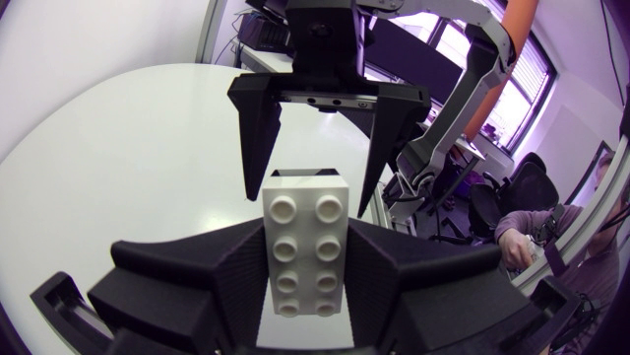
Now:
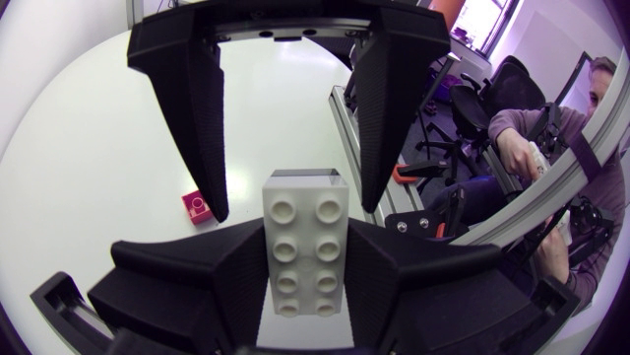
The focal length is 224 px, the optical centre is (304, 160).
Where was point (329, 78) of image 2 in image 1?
hidden
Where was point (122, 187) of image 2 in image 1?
[180, 219]
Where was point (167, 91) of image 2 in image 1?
moved
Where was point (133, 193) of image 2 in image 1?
[191, 228]
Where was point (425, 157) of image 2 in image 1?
hidden
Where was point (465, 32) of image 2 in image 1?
[494, 128]
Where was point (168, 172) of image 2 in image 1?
[228, 220]
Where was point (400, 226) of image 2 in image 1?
hidden
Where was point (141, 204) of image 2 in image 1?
hidden
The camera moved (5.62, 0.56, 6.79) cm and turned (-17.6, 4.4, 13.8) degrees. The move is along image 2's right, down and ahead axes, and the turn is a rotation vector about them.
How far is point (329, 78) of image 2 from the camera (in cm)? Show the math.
In image 1: hidden, so can't triangulate
Estimated depth ≈ 50.8 cm
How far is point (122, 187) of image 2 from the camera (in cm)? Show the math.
In image 1: (180, 219)
Lens distortion: too large to triangulate
Estimated depth ≈ 23.0 cm
